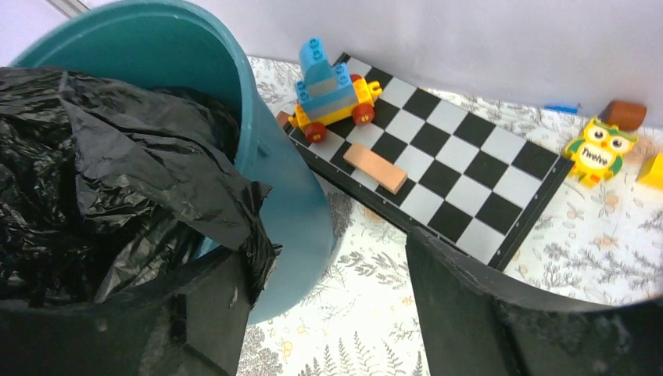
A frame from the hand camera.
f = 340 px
After swapping the small wooden block at (360, 157) with the yellow block at (647, 170), is the small wooden block at (360, 157) on the left or right side of the yellow block at (647, 170), as seen by the camera?
=> Right
If the yellow block at (647, 170) shifted slightly left in the frame, would the horizontal distance between the yellow block at (647, 170) and the small wooden block at (360, 157) shrink?
=> Yes
